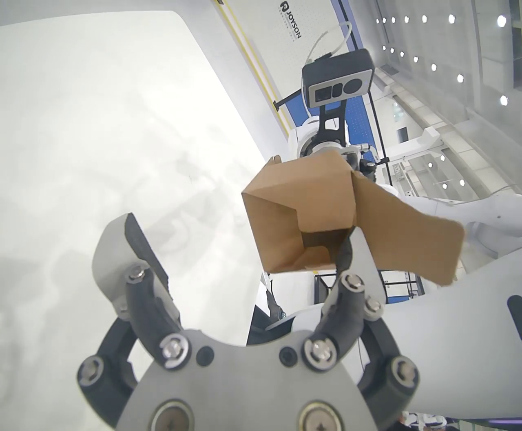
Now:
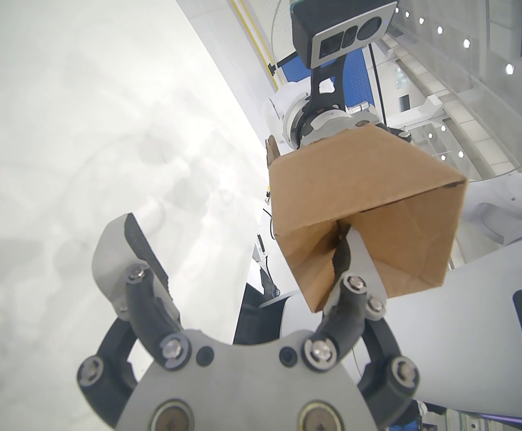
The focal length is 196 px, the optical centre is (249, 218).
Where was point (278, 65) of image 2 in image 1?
[282, 102]
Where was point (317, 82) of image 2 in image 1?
[323, 120]
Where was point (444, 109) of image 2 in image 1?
[442, 140]
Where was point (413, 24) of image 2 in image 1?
[408, 62]
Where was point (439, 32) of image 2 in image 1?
[433, 68]
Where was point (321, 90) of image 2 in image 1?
[326, 127]
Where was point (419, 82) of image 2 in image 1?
[416, 115]
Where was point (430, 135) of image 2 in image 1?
[429, 165]
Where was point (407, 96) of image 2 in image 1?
[405, 128]
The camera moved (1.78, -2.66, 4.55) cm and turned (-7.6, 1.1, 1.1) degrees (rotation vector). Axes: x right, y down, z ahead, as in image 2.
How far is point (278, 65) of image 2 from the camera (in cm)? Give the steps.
Match in image 1: (282, 102)
Lens distortion: too large to triangulate
Estimated depth: about 243.5 cm
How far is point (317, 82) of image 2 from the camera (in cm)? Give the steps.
Match in image 1: (323, 120)
Lens distortion: too large to triangulate
Estimated depth: about 19.6 cm
